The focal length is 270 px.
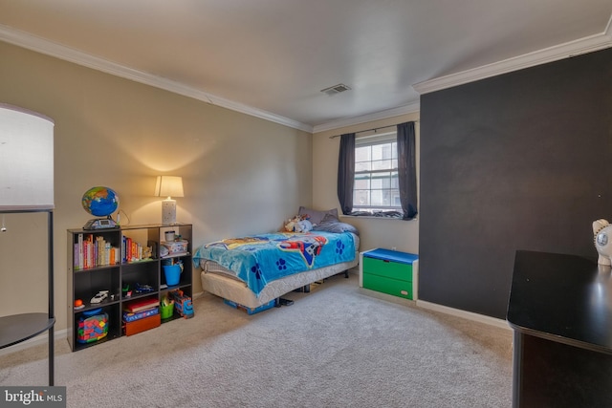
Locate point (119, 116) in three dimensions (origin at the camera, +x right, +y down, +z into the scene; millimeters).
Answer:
(-1841, -866, 2668)

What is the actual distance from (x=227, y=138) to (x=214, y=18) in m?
1.79

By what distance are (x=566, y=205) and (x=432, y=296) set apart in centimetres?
146

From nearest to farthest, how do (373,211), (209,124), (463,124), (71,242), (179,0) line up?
(179,0) < (71,242) < (463,124) < (209,124) < (373,211)

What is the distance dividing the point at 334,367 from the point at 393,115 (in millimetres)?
3365

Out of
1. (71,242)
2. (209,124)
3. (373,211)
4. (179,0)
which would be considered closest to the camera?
(179,0)

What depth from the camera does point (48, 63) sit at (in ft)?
7.45

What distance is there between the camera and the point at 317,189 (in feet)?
16.3

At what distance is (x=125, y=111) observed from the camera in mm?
2707

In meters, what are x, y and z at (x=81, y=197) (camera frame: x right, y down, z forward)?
(-2.02, -0.06, 2.44)

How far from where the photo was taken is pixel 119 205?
263 centimetres

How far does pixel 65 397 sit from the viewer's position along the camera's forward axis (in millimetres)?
1590

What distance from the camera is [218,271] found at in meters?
3.06

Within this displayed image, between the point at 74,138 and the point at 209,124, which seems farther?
the point at 209,124

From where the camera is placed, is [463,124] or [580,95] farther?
[463,124]

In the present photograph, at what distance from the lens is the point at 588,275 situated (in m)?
1.39

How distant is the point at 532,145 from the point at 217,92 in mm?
3325

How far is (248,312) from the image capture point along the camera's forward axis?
112 inches

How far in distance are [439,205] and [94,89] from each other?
360cm

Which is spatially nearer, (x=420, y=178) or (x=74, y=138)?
(x=74, y=138)

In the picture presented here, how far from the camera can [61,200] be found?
7.67ft

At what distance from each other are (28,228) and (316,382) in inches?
99.5

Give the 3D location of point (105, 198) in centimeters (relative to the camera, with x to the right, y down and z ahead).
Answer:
(-169, -5, 229)
